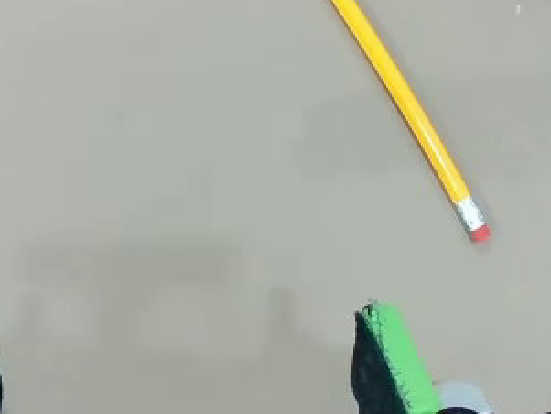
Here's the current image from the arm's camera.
How far off is pixel (403, 129) from pixel (35, 389)?
A: 9.7 cm B: 17.5 cm

B

Give me the depth of pixel (191, 392).
A: 73.0 cm B: 42.3 cm C: 24.5 cm

C

What's the depth of pixel (172, 165) in this frame?
A: 38.1 cm B: 24.7 cm C: 16.1 cm

B

